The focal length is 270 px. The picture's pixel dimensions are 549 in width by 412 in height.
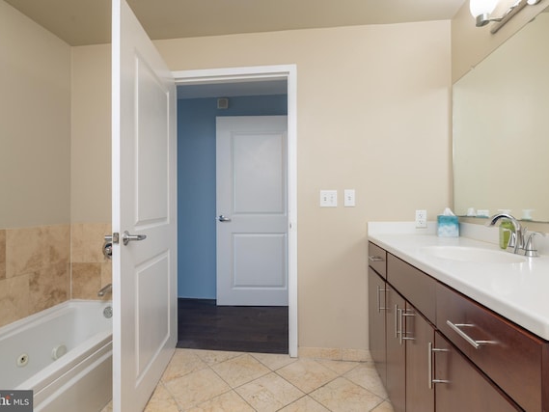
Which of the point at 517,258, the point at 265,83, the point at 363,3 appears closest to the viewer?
the point at 517,258

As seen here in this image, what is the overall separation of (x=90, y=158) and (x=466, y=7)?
9.00 ft

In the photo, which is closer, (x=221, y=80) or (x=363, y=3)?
(x=363, y=3)

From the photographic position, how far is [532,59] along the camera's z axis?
1173 millimetres

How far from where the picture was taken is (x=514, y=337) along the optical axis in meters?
0.54

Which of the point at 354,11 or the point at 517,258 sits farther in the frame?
the point at 354,11

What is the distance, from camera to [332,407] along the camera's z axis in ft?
4.56

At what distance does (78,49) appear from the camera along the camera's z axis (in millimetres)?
2040

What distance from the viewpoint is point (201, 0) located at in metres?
1.59

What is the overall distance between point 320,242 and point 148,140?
1263 mm

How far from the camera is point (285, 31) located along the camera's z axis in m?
1.87

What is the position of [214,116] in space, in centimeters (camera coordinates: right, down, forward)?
(-69, -104, 307)

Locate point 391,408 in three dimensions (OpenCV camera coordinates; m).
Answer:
(0.61, 1.05, 1.37)

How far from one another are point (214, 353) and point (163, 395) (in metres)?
0.46

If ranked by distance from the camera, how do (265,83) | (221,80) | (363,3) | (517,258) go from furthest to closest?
1. (265,83)
2. (221,80)
3. (363,3)
4. (517,258)

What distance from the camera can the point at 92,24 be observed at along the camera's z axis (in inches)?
70.9

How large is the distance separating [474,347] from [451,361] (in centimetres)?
14

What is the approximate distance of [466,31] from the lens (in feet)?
5.29

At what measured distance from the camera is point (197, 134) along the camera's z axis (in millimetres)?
3068

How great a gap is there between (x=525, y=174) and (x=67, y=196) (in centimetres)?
283

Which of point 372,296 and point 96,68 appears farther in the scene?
point 96,68

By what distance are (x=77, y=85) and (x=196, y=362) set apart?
2.23m

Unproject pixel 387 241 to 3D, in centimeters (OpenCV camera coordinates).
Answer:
(61, 19, 144)
